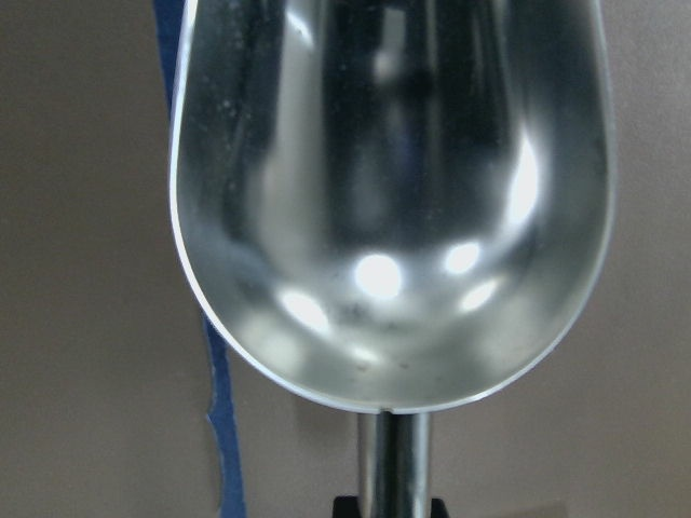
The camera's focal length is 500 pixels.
Does the point at 293,56 or the point at 628,499 sit farther from the camera? point at 628,499
From the camera's point of view, which is nearer: the point at 625,23 or the point at 324,50? point at 324,50
Camera distance of the point at 17,392 in centimetres? Round it. Number only. 17
Tell me the distance from the viewpoint to the point at 10,455. (in centimetres) Round it. Number only. 17
